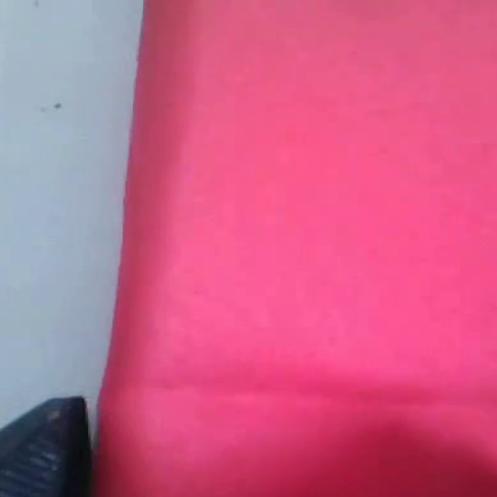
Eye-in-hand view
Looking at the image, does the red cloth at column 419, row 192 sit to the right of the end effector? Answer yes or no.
yes
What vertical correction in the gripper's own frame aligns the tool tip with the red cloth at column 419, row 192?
4.0 cm up
